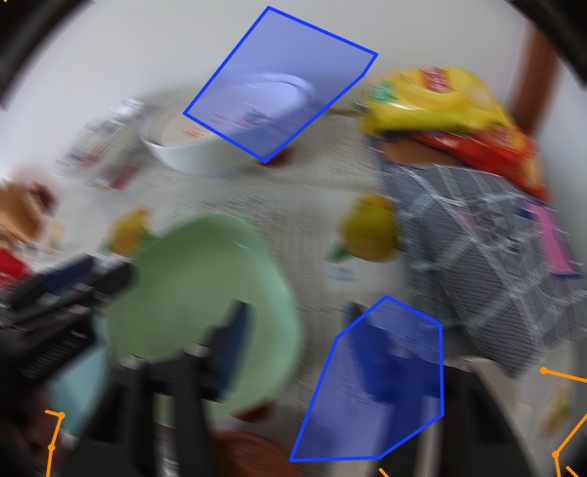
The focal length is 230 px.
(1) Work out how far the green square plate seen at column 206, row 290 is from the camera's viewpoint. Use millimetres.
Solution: 165
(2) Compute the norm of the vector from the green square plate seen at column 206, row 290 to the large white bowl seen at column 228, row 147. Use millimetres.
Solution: 119
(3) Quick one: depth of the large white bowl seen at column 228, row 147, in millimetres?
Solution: 170
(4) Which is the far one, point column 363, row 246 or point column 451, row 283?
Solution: point column 363, row 246
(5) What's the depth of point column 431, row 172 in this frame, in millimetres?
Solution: 157
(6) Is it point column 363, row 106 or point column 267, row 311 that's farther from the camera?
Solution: point column 363, row 106
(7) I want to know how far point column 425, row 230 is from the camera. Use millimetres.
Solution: 135
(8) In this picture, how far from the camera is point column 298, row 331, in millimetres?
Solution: 121
